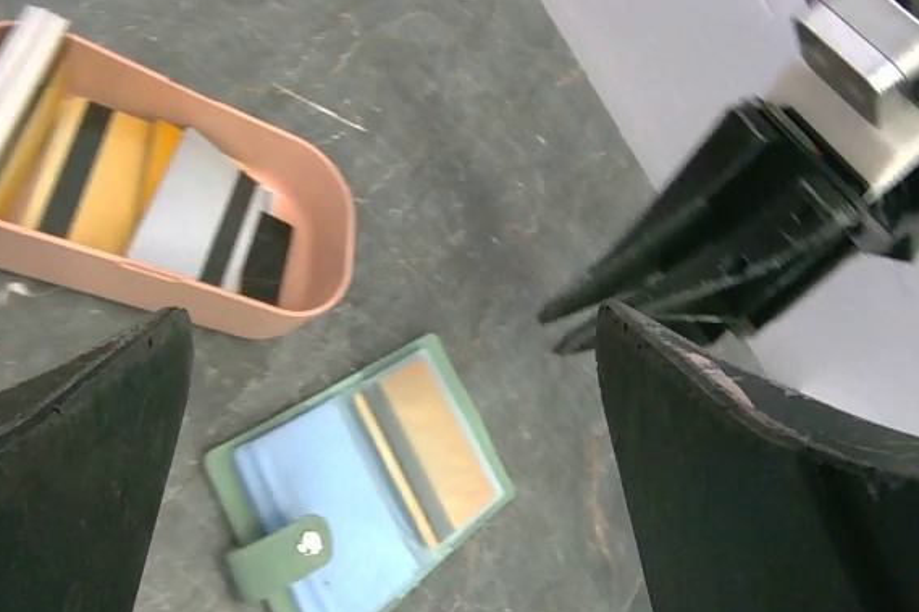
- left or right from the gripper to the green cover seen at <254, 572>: Left
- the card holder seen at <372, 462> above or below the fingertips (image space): Below
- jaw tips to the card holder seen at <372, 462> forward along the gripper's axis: 53 mm
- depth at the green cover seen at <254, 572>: 282 mm
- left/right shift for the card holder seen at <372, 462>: 12 mm left
